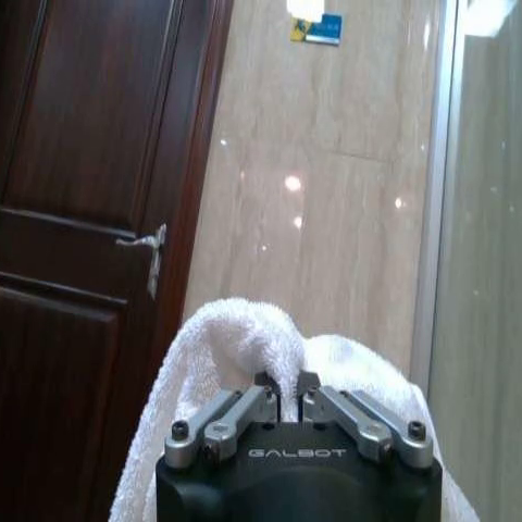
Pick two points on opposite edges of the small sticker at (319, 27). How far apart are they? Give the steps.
True span ≈ 11.9 cm
Endpoints: (292, 25), (341, 30)
Apparent span = √((341 - 292)² + (30 - 25)²) = 49 px
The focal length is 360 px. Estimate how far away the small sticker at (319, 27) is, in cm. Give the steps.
Distance from the camera = focal length × true span / apparent span = 360 × 11.9 / 49 = 87.4 cm
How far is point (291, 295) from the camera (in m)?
0.775
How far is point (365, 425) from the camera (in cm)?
13.6
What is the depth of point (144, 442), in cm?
20.0
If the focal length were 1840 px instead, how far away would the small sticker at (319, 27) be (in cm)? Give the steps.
Distance from the camera = focal length × true span / apparent span = 1840 × 11.9 / 49 = 446.9 cm
